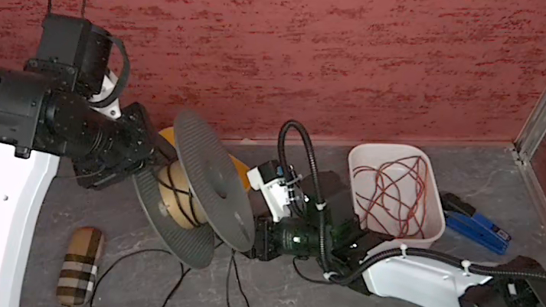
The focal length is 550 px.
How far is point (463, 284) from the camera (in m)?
0.56
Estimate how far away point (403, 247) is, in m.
0.66
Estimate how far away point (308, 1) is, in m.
0.99
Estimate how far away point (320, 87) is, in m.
1.15
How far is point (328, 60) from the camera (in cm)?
108.8
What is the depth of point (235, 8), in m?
1.00
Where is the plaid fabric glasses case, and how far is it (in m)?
(84, 247), 1.018 m
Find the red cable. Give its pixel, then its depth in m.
(402, 181), 1.164 m
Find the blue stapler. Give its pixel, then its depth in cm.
(474, 226), 106.1 cm
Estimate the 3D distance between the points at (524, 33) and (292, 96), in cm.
45.4
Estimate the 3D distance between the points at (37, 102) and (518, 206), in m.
1.02
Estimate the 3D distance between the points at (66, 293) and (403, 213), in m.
0.66
